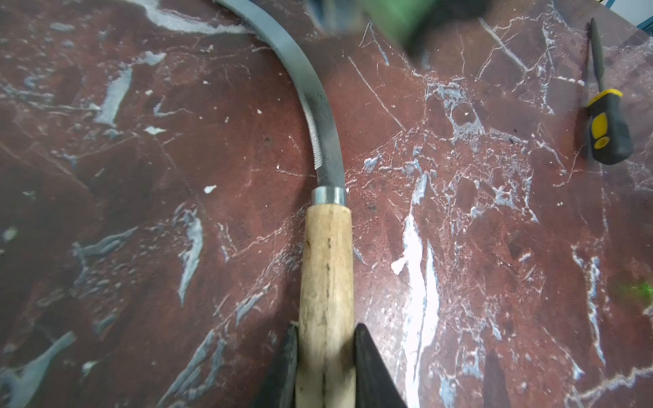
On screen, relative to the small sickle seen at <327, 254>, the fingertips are lower.
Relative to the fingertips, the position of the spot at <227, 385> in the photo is lower.
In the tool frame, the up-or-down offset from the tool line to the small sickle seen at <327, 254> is 3.0 cm up.
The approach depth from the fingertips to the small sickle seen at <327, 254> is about 1.0 cm.
